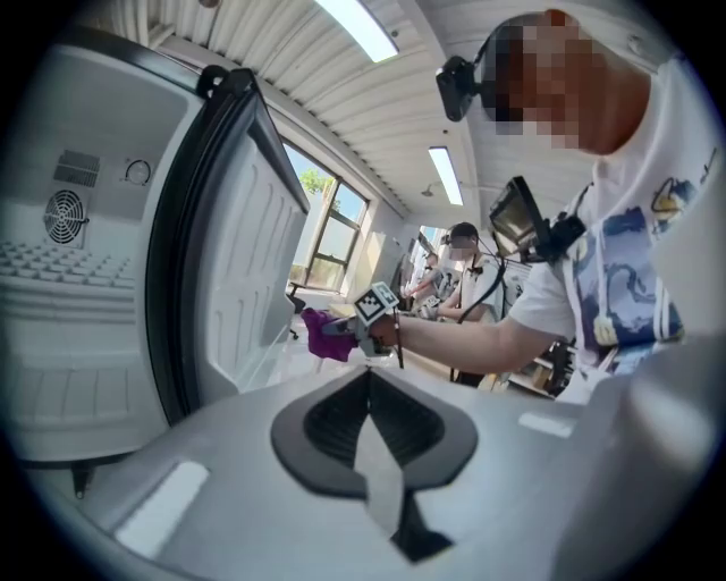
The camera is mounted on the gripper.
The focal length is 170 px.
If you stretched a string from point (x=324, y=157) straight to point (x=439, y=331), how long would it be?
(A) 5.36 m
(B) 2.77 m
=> (B) 2.77 m
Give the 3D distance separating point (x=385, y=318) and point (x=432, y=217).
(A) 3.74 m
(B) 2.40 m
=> (A) 3.74 m
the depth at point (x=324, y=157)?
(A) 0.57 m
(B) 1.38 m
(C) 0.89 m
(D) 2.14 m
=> (D) 2.14 m
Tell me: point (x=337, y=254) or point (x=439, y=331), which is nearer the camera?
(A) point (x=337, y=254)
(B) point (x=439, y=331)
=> (B) point (x=439, y=331)
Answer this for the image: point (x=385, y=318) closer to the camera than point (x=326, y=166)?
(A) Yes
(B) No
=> (A) Yes
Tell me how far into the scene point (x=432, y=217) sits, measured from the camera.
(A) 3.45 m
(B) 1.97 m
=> (A) 3.45 m
